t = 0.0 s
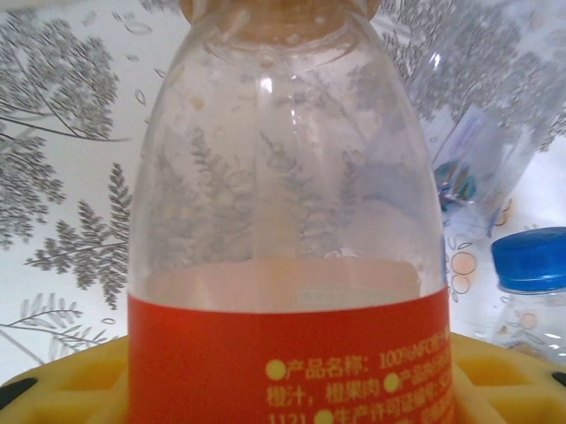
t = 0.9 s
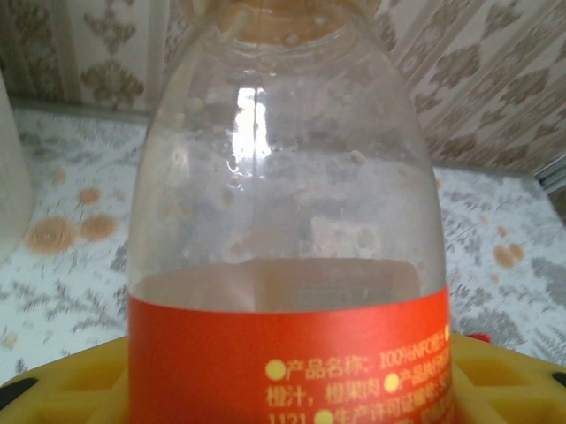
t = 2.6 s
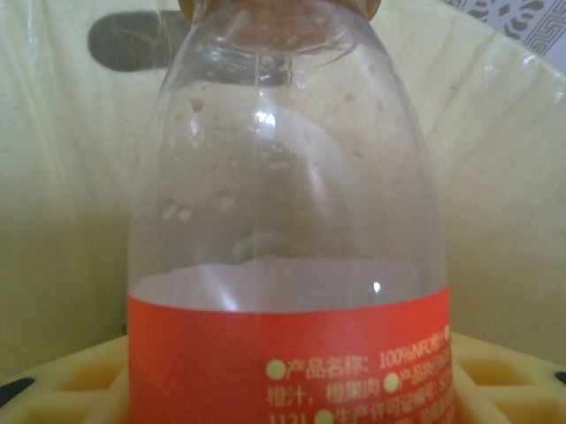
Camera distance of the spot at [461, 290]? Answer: Close to 15.9 centimeters.
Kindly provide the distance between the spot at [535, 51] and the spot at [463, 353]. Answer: I'd say 18.9 centimeters.
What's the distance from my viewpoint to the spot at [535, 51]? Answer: The camera is 18.4 centimeters from the spot at [535, 51].
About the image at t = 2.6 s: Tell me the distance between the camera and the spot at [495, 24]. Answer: It's 17.8 centimeters away.
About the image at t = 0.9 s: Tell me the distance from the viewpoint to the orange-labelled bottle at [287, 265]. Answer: Its depth is about 4.9 centimeters.
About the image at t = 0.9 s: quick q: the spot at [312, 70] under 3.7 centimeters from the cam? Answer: No
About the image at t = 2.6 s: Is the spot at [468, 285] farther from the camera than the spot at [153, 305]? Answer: Yes
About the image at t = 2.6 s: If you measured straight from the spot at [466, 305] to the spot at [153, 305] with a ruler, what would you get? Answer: roughly 15.0 centimeters
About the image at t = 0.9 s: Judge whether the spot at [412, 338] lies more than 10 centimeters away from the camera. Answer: No
